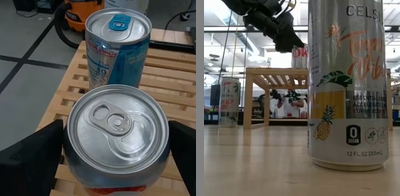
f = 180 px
> Say whether the blue can at [117, 46] is less than 0.11 m from the pincer tips.
1: No
2: Yes
2
